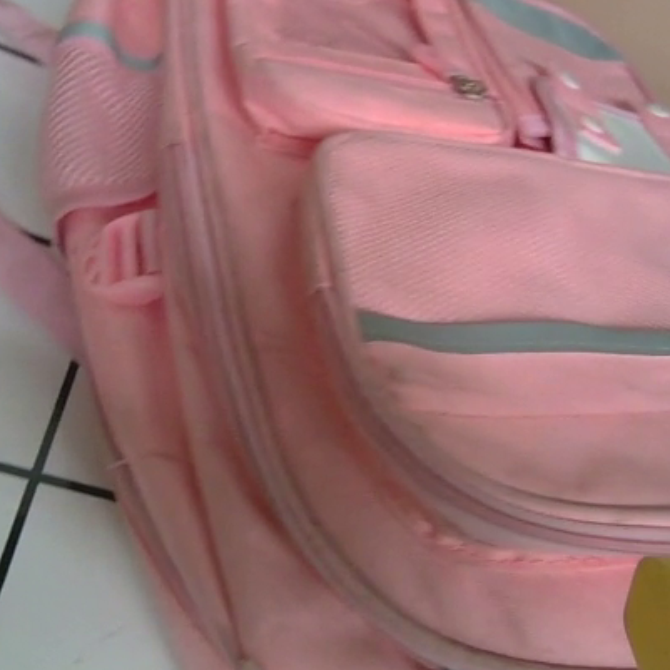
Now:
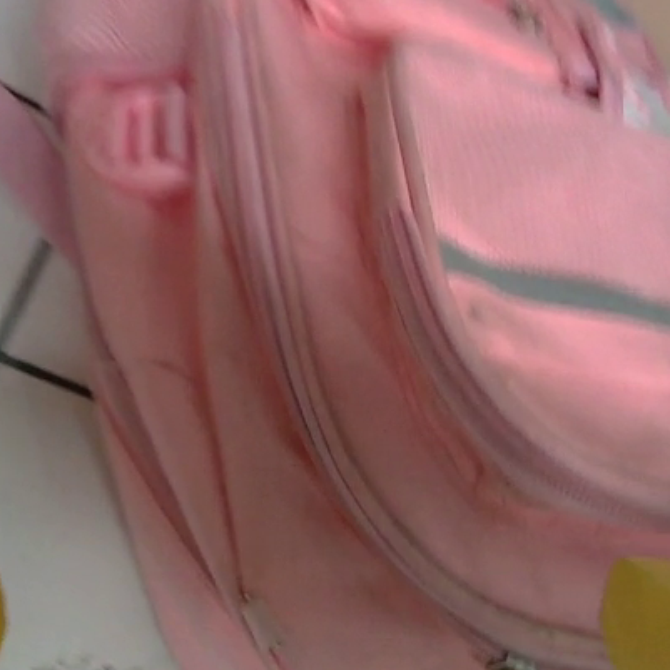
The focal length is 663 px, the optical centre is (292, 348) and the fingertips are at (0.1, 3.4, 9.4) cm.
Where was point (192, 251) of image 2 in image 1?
[172, 351]
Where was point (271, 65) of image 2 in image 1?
[223, 180]
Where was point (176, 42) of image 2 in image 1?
[153, 169]
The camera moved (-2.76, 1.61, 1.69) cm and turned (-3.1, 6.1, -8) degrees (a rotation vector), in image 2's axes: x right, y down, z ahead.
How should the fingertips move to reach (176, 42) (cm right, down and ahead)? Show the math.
In image 1: (153, 169)
Lens distortion: small
Corrected for the turn = (153, 169) rotated by (3.1, -6.1, 8) degrees = (105, 101)
Disparity in x = 105 - 176 = -71 px
Pixels from centre = 105 - 292 = -187 px
Depth = (focal length · move right - pixels from centre · move ahead) / disparity = (663 · (-2.76) - (-187) · 1.69) / (-71) = (-1829.88 - (-316.03)) / (-71) = -1513.85 / (-71) = 21.3 cm
Right of the camera = (x - centre x) · depth / focal length = (176 - 292) · 21.3 / 663 = -3.7 cm
Down from the camera = (y - centre y) · depth / focal length = (42 - 348) · 21.3 / 663 = -9.8 cm
Offset = (right, down, depth) - fingertips = (-3.7, -9.8, 21.3) - (0.1, 3.4, 9.4) = (-3.8, -13.2, 11.9) cm
Between the fingers? no
